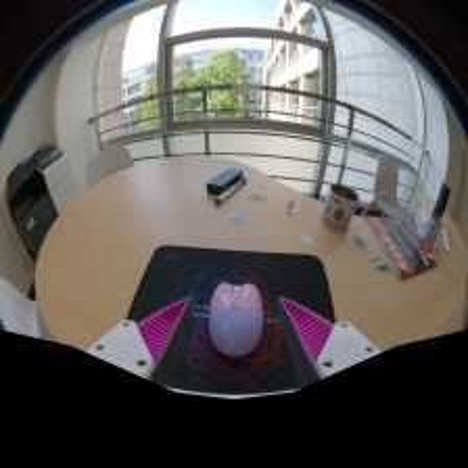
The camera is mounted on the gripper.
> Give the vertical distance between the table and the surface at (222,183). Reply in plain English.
Its height is 3.3 cm.
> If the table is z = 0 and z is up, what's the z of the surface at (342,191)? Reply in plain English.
Its height is 7.4 cm.
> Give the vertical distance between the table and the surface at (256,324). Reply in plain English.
It's 3.6 cm up.
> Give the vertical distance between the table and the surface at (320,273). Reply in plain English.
It's 0.0 cm up.
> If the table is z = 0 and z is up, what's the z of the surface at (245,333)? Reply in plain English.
Its height is 3.7 cm.
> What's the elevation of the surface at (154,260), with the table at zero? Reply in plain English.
It's 0.0 cm up.
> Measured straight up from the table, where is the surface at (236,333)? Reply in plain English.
It's 3.7 cm up.
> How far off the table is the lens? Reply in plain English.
It's 23.3 cm up.
